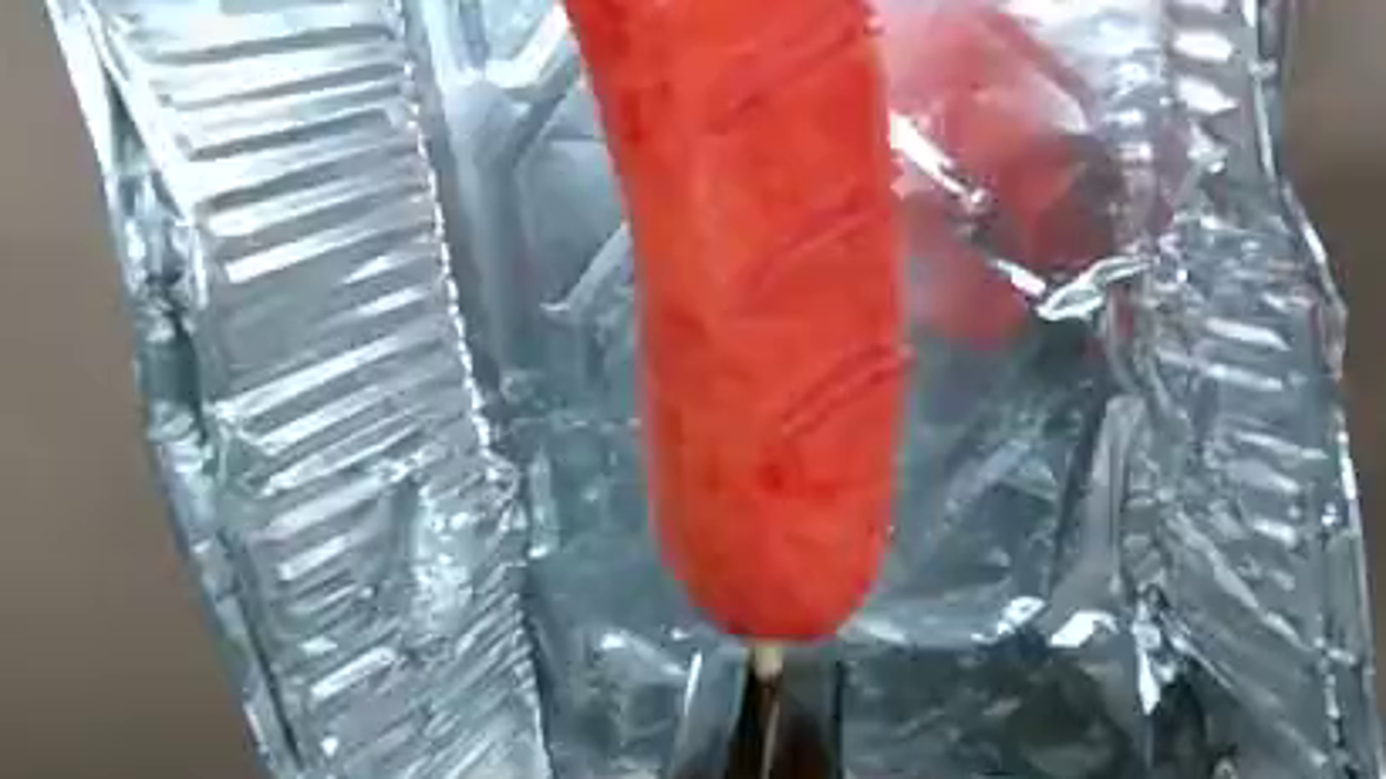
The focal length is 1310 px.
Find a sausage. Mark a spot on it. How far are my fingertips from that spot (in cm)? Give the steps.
Where the fingertips would meet: pixel (772, 726), depth ~ 15.6 cm
Sausage: pixel (723, 150), depth ~ 10.9 cm
Forward = object depth - fingertip depth = 10.9 - 15.6 = -4.7 cm
Right of the fingertips ~ -0.2 cm
Down from the fingertips ~ -6.3 cm
Total distance = sqrt(forward**2 + right**2 + down**2) = sqrt((-4.7)**2 + (-0.2)**2 + (-6.3)**2) = 7.9 cm
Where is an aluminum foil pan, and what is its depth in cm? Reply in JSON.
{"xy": [298, 183], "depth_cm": 17.5}
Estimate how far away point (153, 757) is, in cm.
24.4
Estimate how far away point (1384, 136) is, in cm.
18.2
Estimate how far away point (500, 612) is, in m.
0.199
